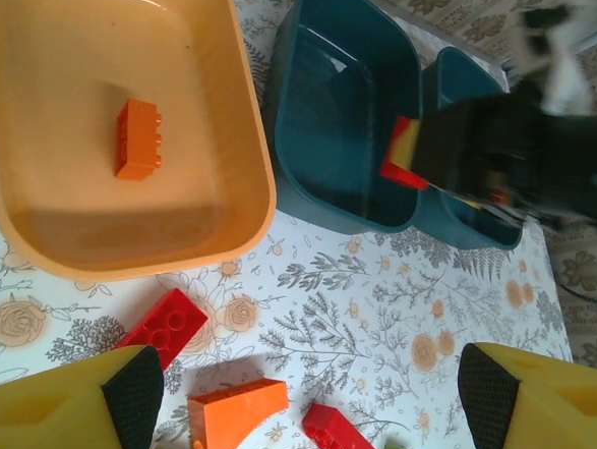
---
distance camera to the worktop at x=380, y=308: 406 mm
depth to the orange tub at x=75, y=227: 263 mm
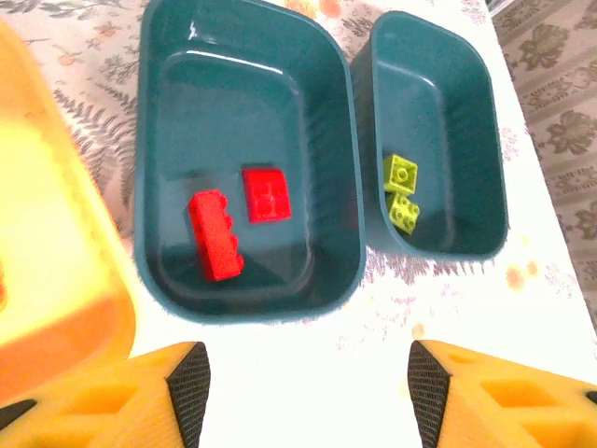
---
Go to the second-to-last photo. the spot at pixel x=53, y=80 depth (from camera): 275 mm
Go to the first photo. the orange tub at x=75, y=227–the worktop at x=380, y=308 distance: 285 mm
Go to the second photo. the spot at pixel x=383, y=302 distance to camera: 360 mm
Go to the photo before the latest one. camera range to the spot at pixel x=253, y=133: 297 mm
